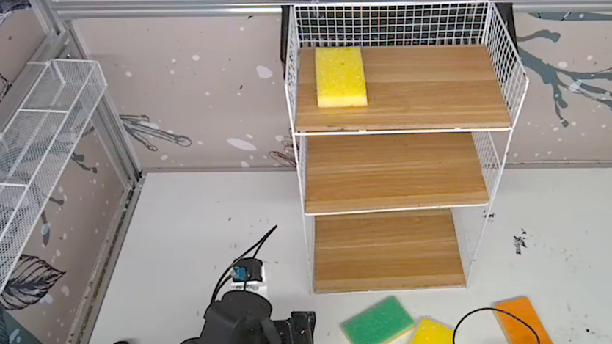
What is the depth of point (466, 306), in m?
1.01
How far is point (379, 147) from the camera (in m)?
0.93
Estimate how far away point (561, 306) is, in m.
1.00
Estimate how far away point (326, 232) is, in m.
1.10
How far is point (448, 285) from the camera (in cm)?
101.9
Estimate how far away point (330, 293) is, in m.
1.02
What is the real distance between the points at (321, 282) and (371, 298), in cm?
10.2
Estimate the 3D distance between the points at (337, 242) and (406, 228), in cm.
15.0
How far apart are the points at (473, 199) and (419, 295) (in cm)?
26.1
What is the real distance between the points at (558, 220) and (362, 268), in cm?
43.7
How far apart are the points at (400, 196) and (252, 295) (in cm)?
33.1
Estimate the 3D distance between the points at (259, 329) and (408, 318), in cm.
44.9
